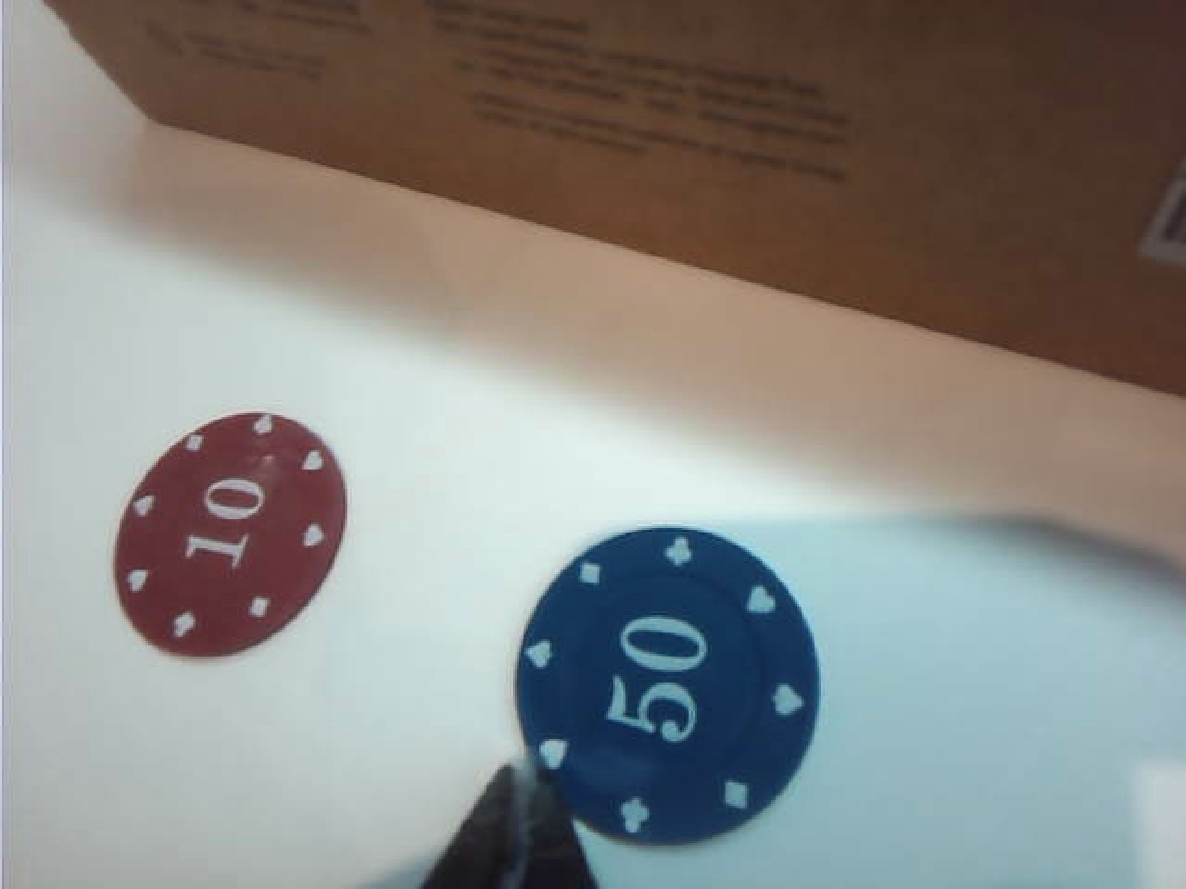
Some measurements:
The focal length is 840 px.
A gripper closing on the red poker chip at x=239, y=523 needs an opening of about 3.9 centimeters.
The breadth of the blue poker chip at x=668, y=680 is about 3.9 centimeters.
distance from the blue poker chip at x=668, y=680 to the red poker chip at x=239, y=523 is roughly 7.1 centimeters
